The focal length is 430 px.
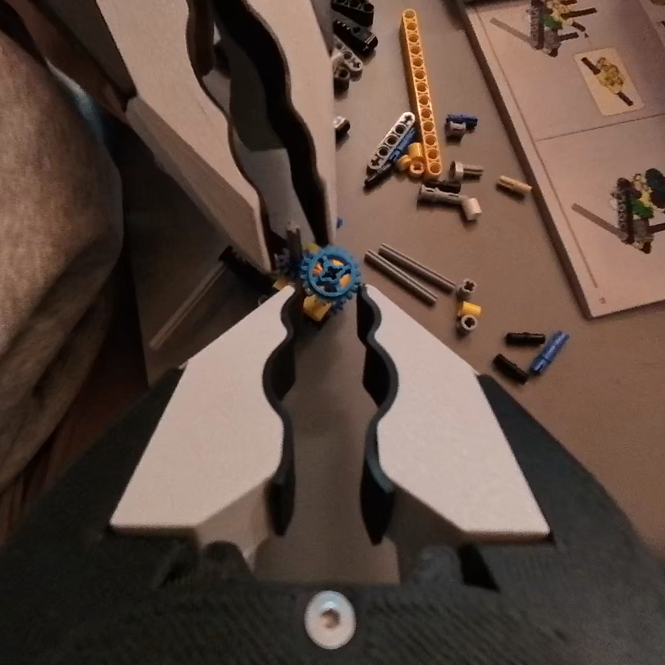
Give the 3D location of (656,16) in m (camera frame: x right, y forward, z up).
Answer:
(0.184, 0.238, 0.180)

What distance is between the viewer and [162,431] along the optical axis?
0.080 meters

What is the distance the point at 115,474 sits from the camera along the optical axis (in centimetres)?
7.2

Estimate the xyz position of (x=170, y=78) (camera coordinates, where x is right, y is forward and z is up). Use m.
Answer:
(-0.046, 0.121, 0.073)

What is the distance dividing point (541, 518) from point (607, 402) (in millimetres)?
153

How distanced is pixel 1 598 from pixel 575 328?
0.702 ft

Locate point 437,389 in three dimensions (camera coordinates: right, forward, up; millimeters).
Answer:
(22, 89, -12)

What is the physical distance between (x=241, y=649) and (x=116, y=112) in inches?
6.85

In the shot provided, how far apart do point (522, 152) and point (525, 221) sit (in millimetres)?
38

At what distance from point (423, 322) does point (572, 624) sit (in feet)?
0.491

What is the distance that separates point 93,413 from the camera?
7.63 inches

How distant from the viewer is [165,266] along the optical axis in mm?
201

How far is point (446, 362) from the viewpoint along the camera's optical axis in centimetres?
9.7

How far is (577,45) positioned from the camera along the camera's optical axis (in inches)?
9.16

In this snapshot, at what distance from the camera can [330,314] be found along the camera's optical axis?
19.5cm

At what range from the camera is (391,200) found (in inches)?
8.34

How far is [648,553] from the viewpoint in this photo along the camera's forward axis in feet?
0.202
